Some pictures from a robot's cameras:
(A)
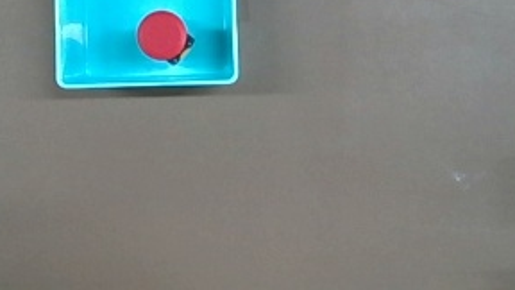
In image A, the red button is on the left.
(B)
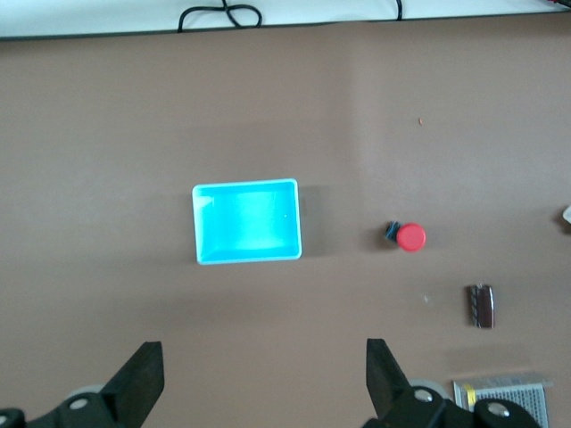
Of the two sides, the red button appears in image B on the right.
